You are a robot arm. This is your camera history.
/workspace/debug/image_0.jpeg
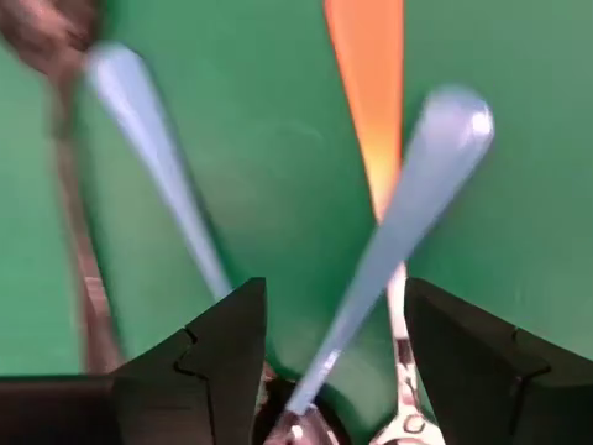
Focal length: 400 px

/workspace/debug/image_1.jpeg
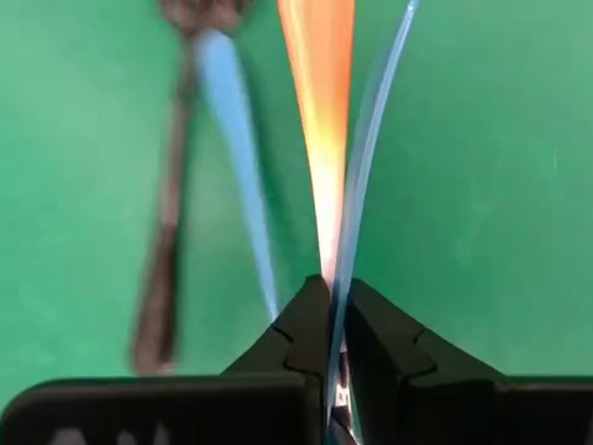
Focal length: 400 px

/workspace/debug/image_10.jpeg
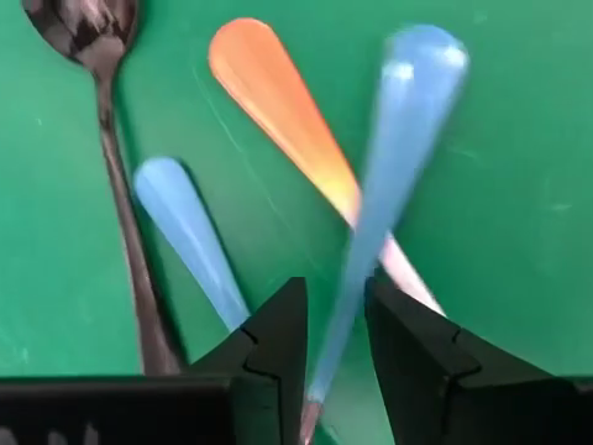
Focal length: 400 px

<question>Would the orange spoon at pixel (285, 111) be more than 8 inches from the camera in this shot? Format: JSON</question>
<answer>{"value": false}</answer>
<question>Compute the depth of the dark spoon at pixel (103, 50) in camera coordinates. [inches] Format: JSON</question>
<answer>{"value_in": 4.9}</answer>
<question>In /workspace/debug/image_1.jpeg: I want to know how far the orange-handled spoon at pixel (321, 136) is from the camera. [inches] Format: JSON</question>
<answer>{"value_in": 5.1}</answer>
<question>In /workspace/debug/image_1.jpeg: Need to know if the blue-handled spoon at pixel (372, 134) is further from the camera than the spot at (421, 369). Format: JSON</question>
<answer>{"value": true}</answer>
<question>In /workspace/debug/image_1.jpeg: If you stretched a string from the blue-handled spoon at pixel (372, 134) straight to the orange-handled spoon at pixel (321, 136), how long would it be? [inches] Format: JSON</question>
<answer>{"value_in": 0.7}</answer>
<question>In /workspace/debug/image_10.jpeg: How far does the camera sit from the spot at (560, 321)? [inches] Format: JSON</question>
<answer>{"value_in": 4.3}</answer>
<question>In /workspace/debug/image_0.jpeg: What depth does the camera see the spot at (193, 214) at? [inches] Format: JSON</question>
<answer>{"value_in": 5.2}</answer>
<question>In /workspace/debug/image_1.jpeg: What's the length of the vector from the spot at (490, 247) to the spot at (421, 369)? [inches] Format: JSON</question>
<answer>{"value_in": 3.4}</answer>
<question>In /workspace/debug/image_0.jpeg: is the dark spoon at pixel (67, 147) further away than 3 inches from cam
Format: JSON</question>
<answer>{"value": true}</answer>
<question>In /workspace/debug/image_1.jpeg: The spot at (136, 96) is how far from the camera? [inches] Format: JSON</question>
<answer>{"value_in": 5.4}</answer>
